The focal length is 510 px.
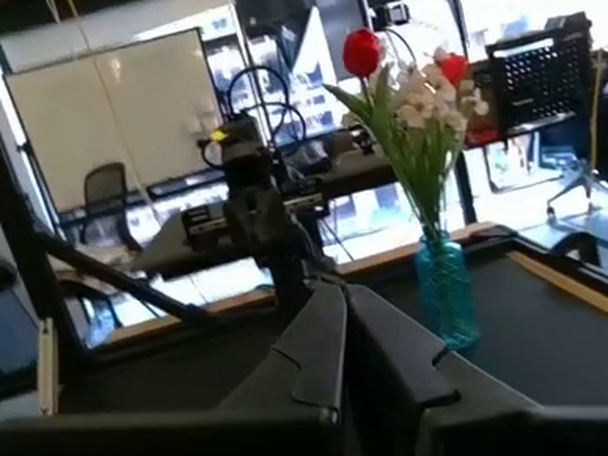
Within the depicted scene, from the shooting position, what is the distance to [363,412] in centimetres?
8.7

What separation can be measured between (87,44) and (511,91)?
2.652 m

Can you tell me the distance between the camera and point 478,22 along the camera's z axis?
142.42 inches

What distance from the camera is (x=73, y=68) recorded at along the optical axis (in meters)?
2.987

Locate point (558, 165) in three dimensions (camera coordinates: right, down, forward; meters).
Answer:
(1.676, -0.409, 3.340)

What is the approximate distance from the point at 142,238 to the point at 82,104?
93.5 centimetres

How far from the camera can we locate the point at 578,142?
110.99 inches

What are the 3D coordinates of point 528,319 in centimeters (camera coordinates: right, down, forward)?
(26.9, 11.0, 61.0)

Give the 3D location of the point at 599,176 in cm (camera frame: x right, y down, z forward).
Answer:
(169.8, -29.4, 291.2)

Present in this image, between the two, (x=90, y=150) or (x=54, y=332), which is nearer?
(x=54, y=332)

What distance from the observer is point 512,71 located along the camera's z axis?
230.6 centimetres

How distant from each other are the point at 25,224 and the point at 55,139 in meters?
2.586

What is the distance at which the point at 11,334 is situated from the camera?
3.129m

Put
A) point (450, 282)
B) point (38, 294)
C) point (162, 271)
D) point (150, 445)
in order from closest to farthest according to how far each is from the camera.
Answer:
point (150, 445), point (450, 282), point (38, 294), point (162, 271)

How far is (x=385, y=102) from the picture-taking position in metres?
0.507

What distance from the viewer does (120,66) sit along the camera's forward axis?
3.027m

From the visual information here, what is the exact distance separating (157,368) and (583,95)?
2372 millimetres

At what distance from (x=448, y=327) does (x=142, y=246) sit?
2.297 metres

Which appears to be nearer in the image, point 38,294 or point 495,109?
point 38,294

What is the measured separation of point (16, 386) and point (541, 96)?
235.3cm

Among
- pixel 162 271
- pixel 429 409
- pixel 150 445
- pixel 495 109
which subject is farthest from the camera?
pixel 495 109

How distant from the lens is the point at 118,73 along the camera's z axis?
9.936 feet

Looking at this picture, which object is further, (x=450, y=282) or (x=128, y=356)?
(x=128, y=356)
